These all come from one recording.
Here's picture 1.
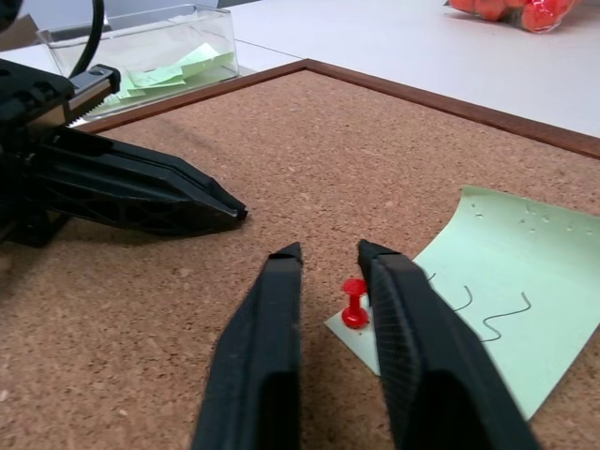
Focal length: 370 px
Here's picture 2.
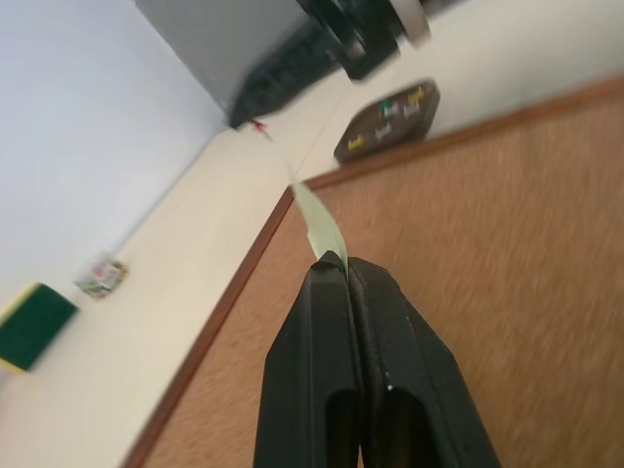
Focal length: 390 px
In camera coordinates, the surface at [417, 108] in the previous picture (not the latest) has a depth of 22.8 centimetres.
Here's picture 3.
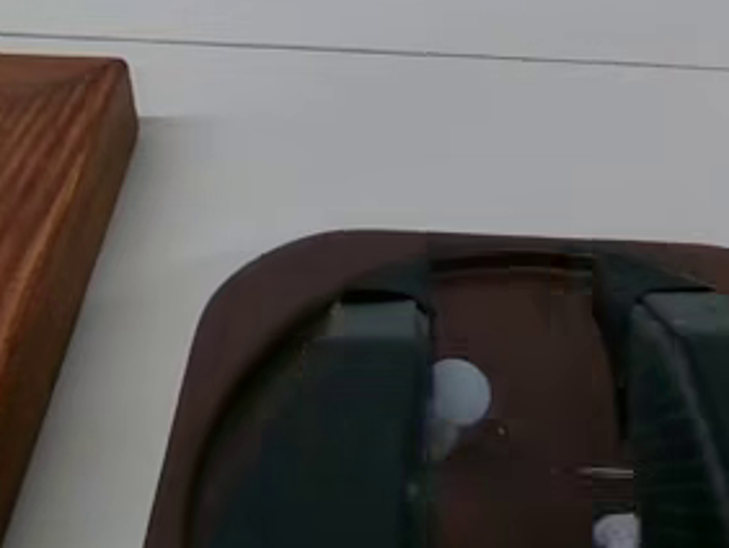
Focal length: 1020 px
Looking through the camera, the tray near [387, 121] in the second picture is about 32.3 centimetres away.
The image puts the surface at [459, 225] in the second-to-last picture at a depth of 18.8 centimetres.
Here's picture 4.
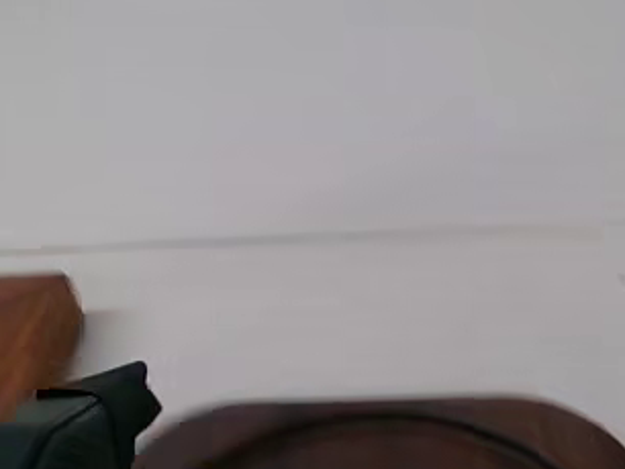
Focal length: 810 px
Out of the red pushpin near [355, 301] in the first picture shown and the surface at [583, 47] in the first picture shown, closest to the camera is the red pushpin near [355, 301] in the first picture shown.
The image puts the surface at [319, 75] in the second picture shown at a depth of 19.5 centimetres.
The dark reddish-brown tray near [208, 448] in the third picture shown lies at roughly 12.9 centimetres from the camera.
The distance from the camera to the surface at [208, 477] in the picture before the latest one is 12.7 centimetres.
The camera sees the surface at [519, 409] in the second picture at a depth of 11.8 centimetres.
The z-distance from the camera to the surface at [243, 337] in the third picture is 14.0 centimetres.
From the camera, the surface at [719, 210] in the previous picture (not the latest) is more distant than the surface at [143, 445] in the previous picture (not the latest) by 4.0 centimetres.
